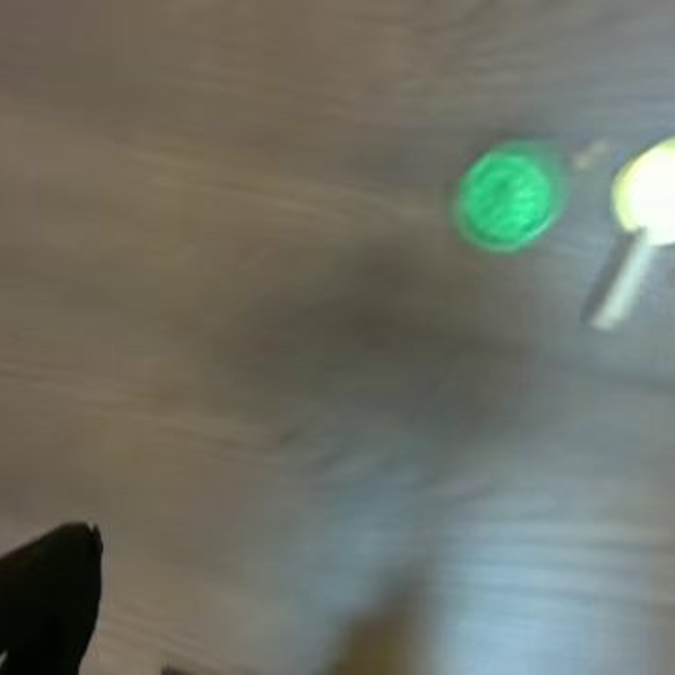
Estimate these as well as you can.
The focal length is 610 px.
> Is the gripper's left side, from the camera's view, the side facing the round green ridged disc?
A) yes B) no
B
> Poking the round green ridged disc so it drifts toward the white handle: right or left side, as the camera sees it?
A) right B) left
B
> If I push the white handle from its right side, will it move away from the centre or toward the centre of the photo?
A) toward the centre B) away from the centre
A
